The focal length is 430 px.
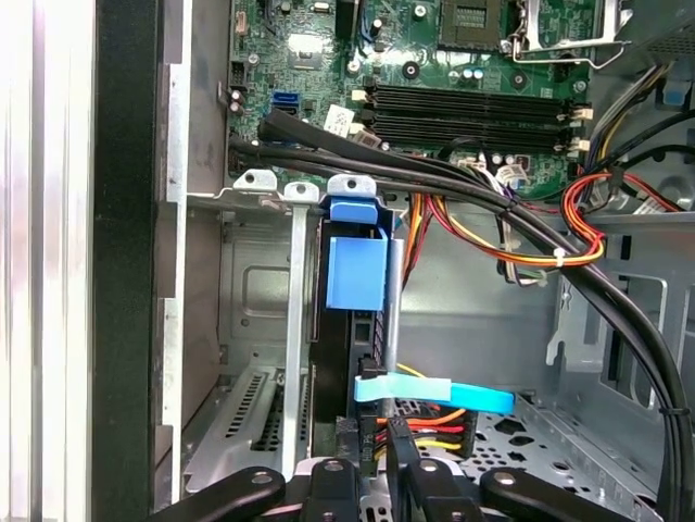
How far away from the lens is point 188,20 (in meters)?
0.137

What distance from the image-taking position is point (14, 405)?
1.024 feet

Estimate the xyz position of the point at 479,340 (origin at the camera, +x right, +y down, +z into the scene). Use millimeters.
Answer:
(100, 57, 325)

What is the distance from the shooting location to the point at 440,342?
323 millimetres

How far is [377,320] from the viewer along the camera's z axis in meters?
0.165

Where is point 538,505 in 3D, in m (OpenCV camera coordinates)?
(0.044, 0.055, 0.098)

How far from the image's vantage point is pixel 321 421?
0.541ft

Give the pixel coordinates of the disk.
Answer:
(357, 272)

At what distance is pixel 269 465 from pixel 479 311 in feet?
0.654

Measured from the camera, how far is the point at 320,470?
0.109 m

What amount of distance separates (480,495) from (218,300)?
238 millimetres

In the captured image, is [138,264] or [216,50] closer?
[138,264]

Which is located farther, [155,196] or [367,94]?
[367,94]

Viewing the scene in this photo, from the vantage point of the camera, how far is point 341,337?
0.162 meters

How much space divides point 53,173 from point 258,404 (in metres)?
0.219

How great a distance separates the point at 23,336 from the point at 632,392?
17.21 inches

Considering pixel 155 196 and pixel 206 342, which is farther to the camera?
pixel 206 342

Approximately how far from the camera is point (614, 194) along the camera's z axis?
262 mm
